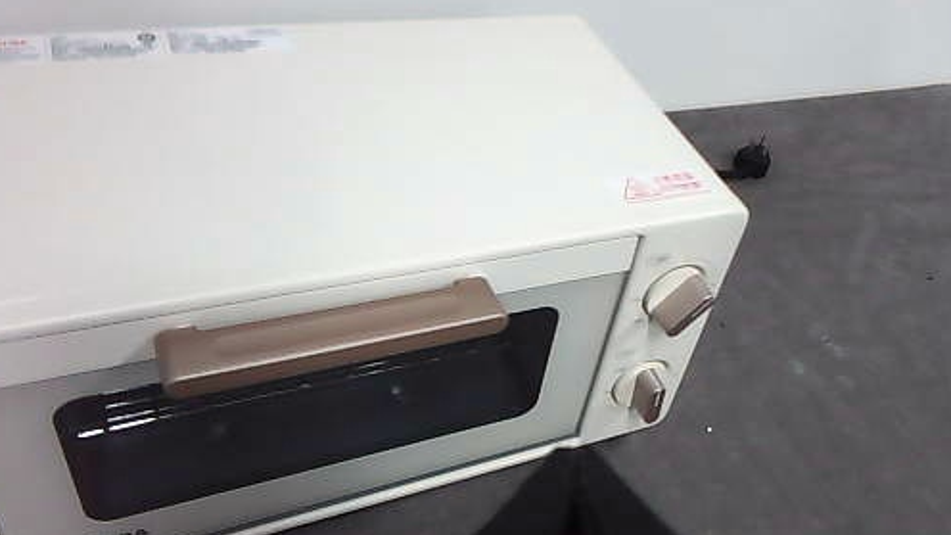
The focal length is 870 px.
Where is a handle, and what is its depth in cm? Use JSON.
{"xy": [257, 351], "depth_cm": 32.8}
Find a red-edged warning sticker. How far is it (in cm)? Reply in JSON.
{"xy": [666, 185], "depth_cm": 43.4}
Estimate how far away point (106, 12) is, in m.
0.614
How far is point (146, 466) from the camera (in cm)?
38.1
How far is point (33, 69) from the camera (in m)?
0.405
